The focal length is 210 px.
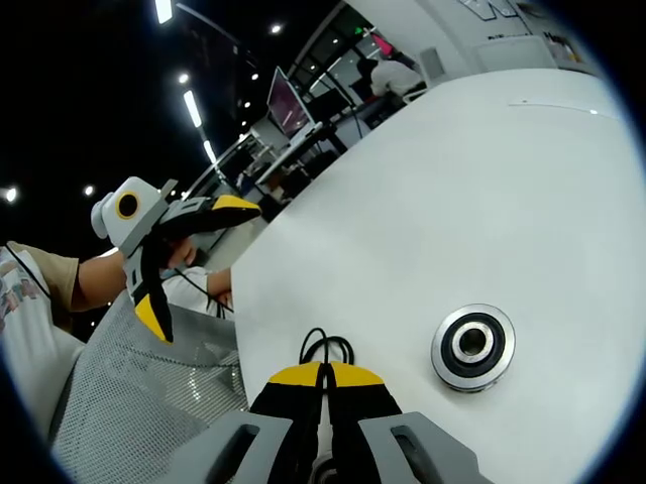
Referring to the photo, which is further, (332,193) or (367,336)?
(332,193)

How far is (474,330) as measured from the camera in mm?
75

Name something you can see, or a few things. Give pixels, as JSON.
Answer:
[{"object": "rings", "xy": [471, 347]}]

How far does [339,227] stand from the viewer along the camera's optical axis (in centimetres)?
27.2

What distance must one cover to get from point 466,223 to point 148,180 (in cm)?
426.8

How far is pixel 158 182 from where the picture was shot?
2914 millimetres

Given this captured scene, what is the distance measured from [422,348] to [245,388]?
0.170 metres

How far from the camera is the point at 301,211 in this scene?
1.404 feet

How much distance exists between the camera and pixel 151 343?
0.194 meters

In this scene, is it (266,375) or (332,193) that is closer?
(266,375)

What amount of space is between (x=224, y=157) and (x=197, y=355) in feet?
16.023

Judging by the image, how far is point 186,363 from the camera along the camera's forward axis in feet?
0.675

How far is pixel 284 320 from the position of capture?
0.212 meters

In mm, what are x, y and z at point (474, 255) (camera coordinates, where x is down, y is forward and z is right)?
(0, 120, 102)

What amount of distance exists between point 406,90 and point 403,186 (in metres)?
1.809

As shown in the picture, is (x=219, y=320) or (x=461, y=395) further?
(x=219, y=320)

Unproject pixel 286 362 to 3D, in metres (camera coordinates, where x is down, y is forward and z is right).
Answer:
(0.094, 0.168, -0.035)

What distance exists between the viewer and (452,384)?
69mm
